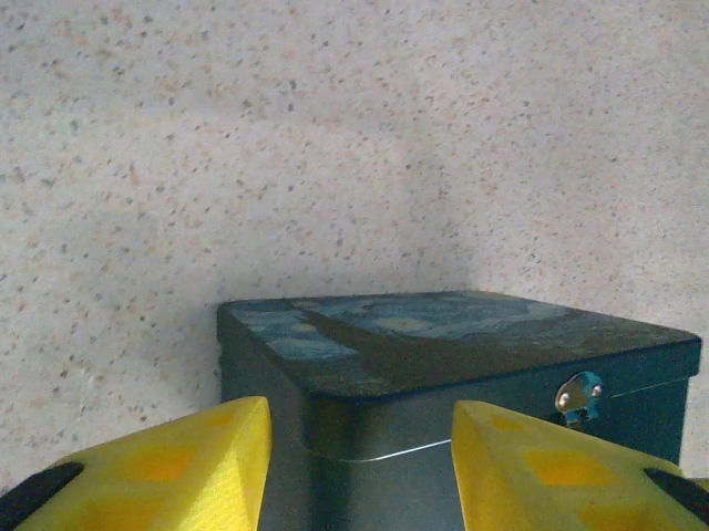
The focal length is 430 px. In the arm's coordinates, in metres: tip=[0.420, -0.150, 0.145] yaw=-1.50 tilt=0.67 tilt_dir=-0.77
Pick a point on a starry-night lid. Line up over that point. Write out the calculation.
Starry-night lid: at (378, 345)
Spot straight below the gripper: (346, 413)
Error right in the picture: about 0.029 m
Error up in the picture: about 0.006 m
Picture right, in the arm's axes = (cos(yaw), sin(yaw)) = (cos(-1.50), sin(-1.50)) = (0.071, -0.997)
Picture up, in the arm's axes = (-sin(yaw), cos(yaw)) = (0.997, 0.071)
Move = error right * picture right + error up * picture up = 0.029 * (0.071, -0.997) + 0.006 * (0.997, 0.071) = (0.008, -0.028) m
New position = tip + move = (0.420, -0.150) + (0.008, -0.028) = (0.428, -0.178) m
Distance to move = sqrt(0.008^2 + (-0.028)^2) = 0.029 m
Lined up before the move (within 0.02 m)? 0.029 >= 0.02, so no
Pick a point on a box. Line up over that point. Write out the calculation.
Box: at (362, 376)
Spot straight below the gripper: (346, 413)
Error right in the picture: about 0.010 m
Error up in the picture: about 0.004 m
Picture right, in the arm's axes = (cos(yaw), sin(yaw)) = (cos(-1.50), sin(-1.50)) = (0.071, -0.997)
Picture up, in the arm's axes = (-sin(yaw), cos(yaw)) = (0.997, 0.071)
Move = error right * picture right + error up * picture up = 0.010 * (0.071, -0.997) + 0.004 * (0.997, 0.071) = (0.005, -0.010) m
New position = tip + move = (0.420, -0.150) + (0.005, -0.010) = (0.425, -0.160) m
Distance to move = sqrt(0.005^2 + (-0.010)^2) = 0.011 m
Lined up before the move (within 0.02 m)? 0.011 < 0.02, so yes
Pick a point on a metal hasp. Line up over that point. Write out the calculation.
Metal hasp: at (577, 398)
Spot straight below the gripper: (346, 413)
Error right in the picture: about 0.081 m
Error up in the picture: about -0.010 m (as if seen from straight overhead; perspective puts the point's pixel above the landing spot)
Picture right, in the arm's axes = (cos(yaw), sin(yaw)) = (cos(-1.50), sin(-1.50)) = (0.071, -0.997)
Picture up, in the arm's axes = (-sin(yaw), cos(yaw)) = (0.997, 0.071)
Move = error right * picture right + error up * picture up = 0.081 * (0.071, -0.997) + (-0.010) * (0.997, 0.071) = (-0.004, -0.081) m
New position = tip + move = (0.420, -0.150) + (-0.004, -0.081) = (0.416, -0.231) m
Distance to move = sqrt((-0.004)^2 + (-0.081)^2) = 0.081 m
Lined up before the move (within 0.02 m)? 0.081 >= 0.02, so no
